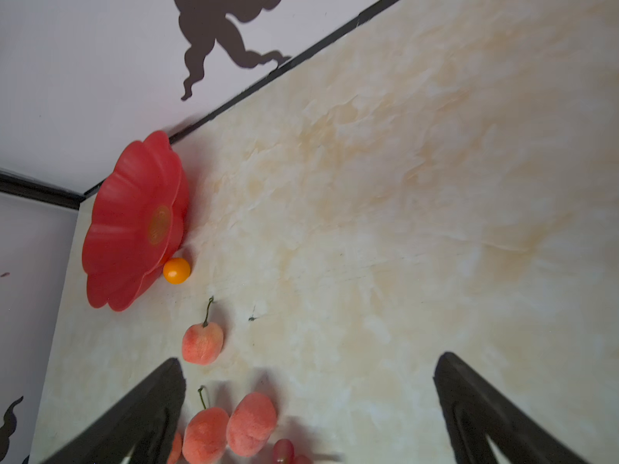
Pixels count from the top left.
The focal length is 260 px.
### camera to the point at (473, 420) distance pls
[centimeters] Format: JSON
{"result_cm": 8.0}

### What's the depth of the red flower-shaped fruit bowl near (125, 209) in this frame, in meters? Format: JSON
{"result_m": 0.460}

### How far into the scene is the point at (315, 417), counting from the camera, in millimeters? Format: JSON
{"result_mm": 233}

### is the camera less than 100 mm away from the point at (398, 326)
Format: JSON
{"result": false}

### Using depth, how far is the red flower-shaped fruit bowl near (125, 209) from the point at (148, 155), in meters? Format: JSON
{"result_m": 0.108}

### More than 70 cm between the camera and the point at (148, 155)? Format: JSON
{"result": false}

